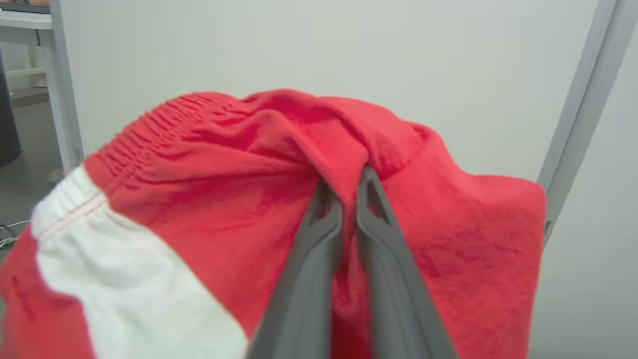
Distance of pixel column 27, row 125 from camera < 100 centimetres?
No.

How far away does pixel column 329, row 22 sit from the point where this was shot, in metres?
Around 0.538 metres.

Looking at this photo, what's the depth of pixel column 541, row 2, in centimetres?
Depth: 45.6 centimetres.

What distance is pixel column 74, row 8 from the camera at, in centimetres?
It's roughly 62.2 centimetres from the lens.

